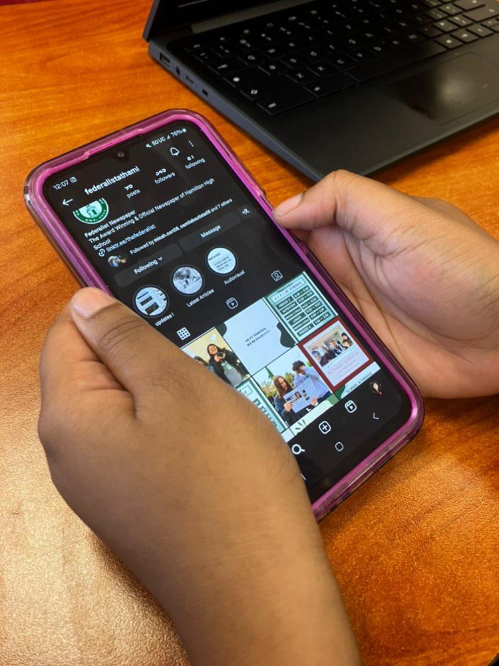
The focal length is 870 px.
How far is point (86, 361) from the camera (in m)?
0.28
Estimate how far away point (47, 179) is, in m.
0.32
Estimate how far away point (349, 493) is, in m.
0.31
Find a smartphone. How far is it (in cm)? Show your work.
Location: (231, 289)
Opposite edges: (84, 146), (394, 452)
Span in the image = √((394 - 84)² + (452 - 146)²) = 436 px
True span ≈ 16.3 cm
Distance from the camera = focal length × true span / span in the image = 870 × 16.3 / 436 = 32.5 cm
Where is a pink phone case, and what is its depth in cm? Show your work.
Location: (297, 246)
Opposite edges: (78, 149), (414, 435)
Span in the image = √((414 - 78)² + (435 - 149)²) = 441 px
True span ≈ 16.2 cm
Distance from the camera = focal length × true span / span in the image = 870 × 16.2 / 441 = 32.0 cm
